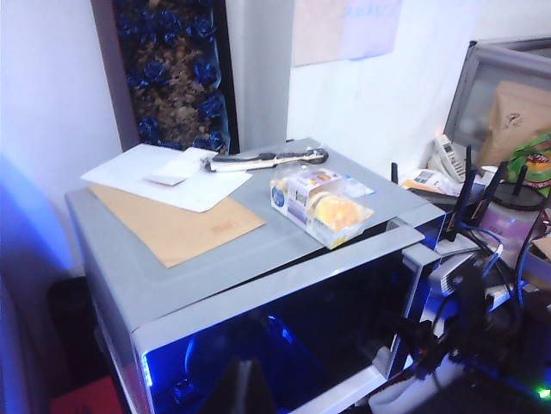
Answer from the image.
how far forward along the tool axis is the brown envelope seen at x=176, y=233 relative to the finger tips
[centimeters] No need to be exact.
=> 34
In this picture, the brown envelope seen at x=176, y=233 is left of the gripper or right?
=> left
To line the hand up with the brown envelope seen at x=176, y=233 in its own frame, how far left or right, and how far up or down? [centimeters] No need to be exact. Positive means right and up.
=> -12, -18
